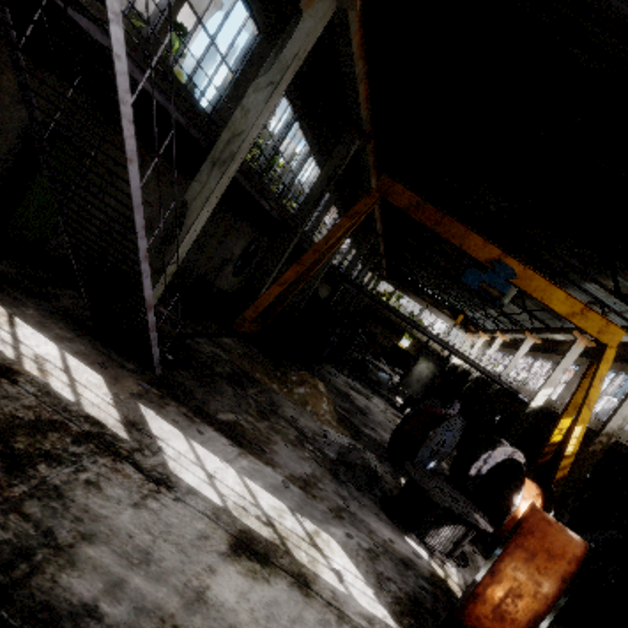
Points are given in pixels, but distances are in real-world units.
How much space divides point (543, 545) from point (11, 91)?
10.7 meters

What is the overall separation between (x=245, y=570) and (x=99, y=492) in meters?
1.66

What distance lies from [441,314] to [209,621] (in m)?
66.6

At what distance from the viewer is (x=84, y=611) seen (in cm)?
389

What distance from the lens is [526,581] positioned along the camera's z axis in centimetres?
612

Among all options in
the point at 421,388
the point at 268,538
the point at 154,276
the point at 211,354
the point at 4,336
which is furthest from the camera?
the point at 421,388

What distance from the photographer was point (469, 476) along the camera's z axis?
622 inches

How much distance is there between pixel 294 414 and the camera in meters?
13.3

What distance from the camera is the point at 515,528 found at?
21.3 ft

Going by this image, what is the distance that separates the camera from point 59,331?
902cm

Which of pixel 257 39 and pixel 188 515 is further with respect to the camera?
pixel 257 39

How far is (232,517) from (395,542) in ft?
12.4

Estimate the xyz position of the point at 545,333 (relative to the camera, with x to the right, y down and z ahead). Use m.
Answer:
(13.61, 1.32, 32.96)

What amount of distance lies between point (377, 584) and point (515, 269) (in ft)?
44.5

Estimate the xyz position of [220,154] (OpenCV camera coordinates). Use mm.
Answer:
(-1824, -3027, 11607)

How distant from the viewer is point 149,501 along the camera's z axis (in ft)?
19.1

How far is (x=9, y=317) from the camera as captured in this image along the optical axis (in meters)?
8.35

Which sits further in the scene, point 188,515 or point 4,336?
point 4,336

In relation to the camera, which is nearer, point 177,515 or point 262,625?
point 262,625

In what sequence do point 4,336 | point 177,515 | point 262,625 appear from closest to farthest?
point 262,625, point 177,515, point 4,336

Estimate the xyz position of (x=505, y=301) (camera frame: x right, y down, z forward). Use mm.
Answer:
(6136, -290, 18171)

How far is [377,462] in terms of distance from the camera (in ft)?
45.5

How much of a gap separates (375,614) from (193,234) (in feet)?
26.9
